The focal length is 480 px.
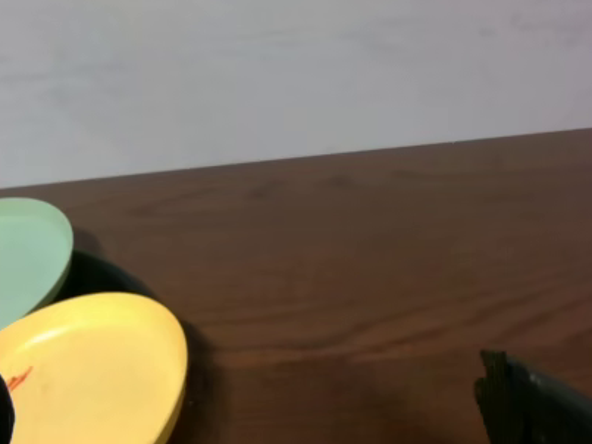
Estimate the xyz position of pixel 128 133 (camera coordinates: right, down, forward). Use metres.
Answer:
(-0.210, -0.112, 0.578)

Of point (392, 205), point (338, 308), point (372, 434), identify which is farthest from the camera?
point (392, 205)

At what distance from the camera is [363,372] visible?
1.029 ft

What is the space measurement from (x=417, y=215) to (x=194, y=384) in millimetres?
275

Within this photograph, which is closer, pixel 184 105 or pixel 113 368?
pixel 113 368

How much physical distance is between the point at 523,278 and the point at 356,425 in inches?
7.57

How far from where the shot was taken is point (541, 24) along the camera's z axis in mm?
572

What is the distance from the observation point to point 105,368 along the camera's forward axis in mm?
297

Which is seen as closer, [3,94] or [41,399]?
[41,399]

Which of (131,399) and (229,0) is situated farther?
(229,0)

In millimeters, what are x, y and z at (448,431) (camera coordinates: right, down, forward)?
(84, 117, 277)

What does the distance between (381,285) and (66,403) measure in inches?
9.61

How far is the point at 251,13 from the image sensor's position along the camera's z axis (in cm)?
52.8

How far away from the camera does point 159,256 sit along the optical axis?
0.437 meters

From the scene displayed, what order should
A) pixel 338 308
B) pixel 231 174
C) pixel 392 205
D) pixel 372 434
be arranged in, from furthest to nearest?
pixel 231 174, pixel 392 205, pixel 338 308, pixel 372 434

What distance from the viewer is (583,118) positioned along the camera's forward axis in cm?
63.7

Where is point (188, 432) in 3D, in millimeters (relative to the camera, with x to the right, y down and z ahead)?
(-64, 126, 276)

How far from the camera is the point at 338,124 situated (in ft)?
1.983

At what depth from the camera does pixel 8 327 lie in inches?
12.33

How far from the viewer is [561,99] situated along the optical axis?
2.039ft

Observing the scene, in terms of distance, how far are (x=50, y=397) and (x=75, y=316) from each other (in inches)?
2.43

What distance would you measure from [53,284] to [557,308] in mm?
370

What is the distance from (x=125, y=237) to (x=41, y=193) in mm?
185
